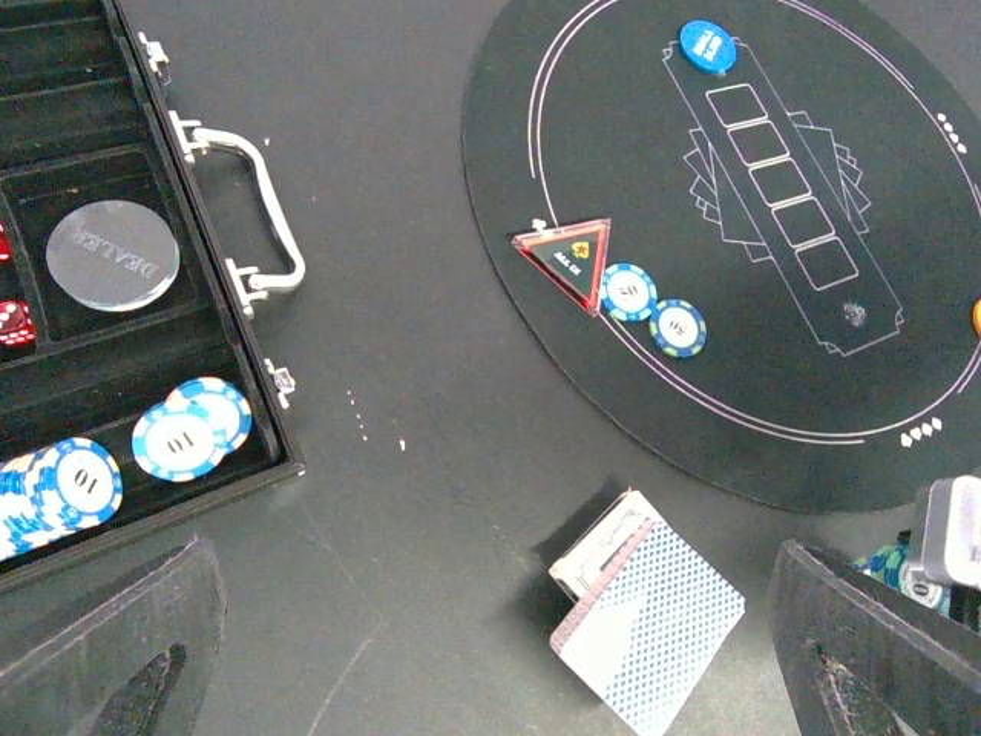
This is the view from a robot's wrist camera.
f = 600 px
**Project the fingertip-to-grey dealer disc vector onto the approach axis: how long is it? [millimetres] Tell me briefly.**
230 mm more.

**Project the fingertip-to-triangle at (567, 253) vector onto the approach axis: how long is it? [millimetres] Tell me briefly.**
308 mm more.

**Project the fingertip-to-case vector onto the approach axis: how long is it? [millimetres] Tell me briefly.**
272 mm more.

**If I want the fingers aimed exactly at the case, how do I shift them without going forward? [millimetres] Answer in a sentence.**
Move 223 mm left and 51 mm up.

**Say whether the grey dealer disc is left of the gripper.**
Yep

**Lateral offset, tool tip to the triangle at (567, 253)? [millimetres] Answer in a sentence.**
That's 43 mm right.

